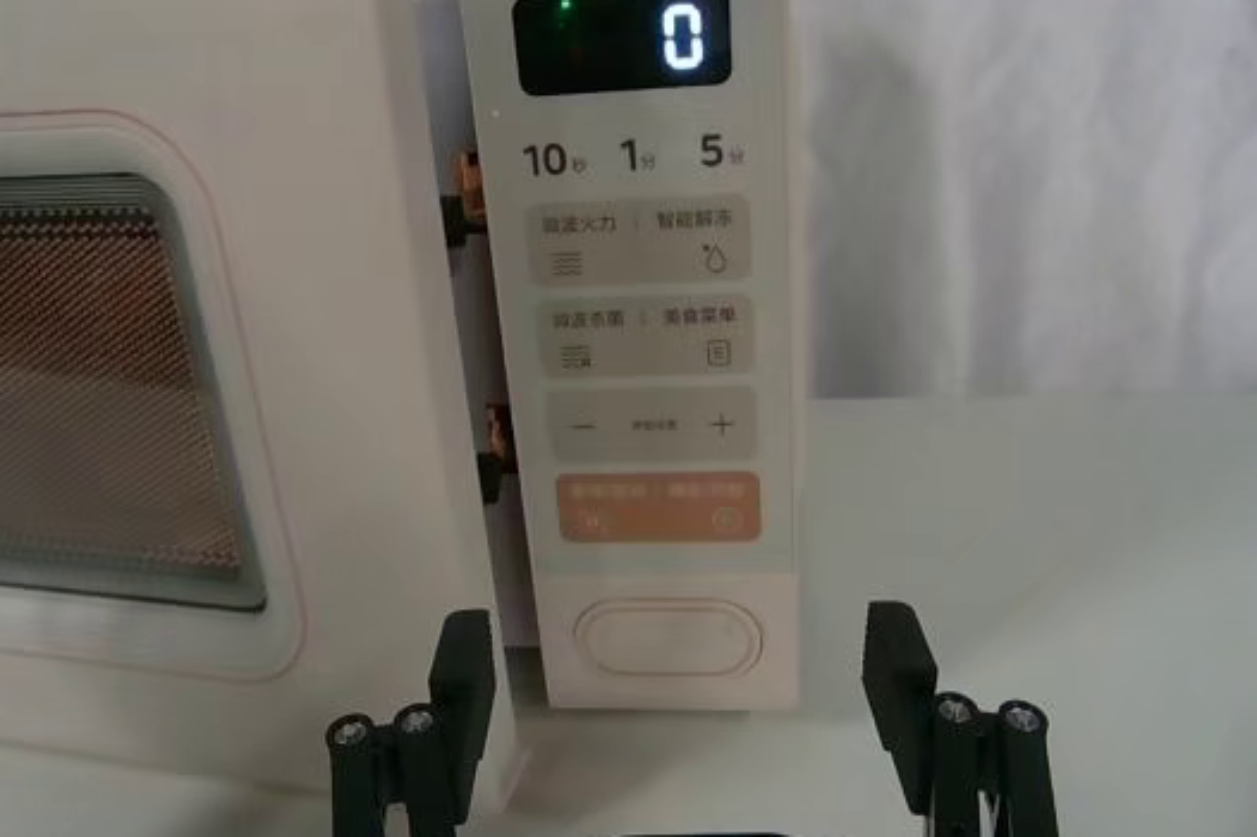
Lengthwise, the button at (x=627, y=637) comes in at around 5.7 cm.
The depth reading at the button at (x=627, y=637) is 28.8 cm.
